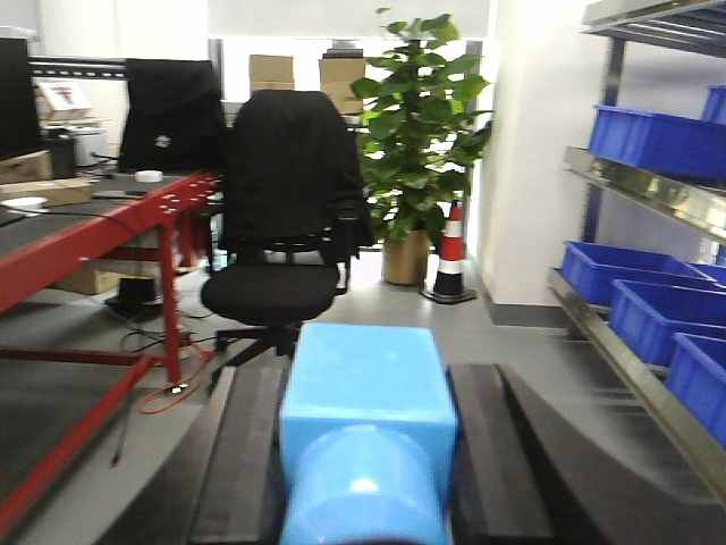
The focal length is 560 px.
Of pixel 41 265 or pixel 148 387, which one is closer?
pixel 41 265

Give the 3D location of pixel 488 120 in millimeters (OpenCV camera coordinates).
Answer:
(660, -691, 2927)

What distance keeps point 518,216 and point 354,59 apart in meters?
1.233

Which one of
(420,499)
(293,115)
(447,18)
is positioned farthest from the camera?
(447,18)

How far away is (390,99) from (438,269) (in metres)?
0.932

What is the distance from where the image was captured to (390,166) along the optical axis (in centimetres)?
292.0

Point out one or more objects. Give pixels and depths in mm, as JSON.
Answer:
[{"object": "striped cone", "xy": [452, 256], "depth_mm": 2960}, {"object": "steel rack", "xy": [635, 181], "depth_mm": 1758}, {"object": "bins", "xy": [651, 313], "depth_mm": 1689}, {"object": "potted plant", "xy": [422, 126], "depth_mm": 2919}, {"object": "black chair", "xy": [283, 226], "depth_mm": 2365}, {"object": "blue block", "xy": [365, 393], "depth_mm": 94}]

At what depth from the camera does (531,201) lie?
252.1cm

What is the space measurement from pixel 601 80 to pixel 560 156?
338 millimetres

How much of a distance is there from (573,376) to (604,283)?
419 mm

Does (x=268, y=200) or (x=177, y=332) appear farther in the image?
(x=268, y=200)

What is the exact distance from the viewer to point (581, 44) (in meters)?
2.305

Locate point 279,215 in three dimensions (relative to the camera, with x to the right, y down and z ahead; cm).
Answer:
(-34.4, -16.3, 236.3)

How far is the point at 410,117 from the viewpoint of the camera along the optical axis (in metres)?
2.902

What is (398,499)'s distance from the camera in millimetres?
78

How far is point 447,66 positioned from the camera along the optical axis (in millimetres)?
2869

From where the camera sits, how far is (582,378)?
2.247 meters

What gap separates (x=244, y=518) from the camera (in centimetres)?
7.5
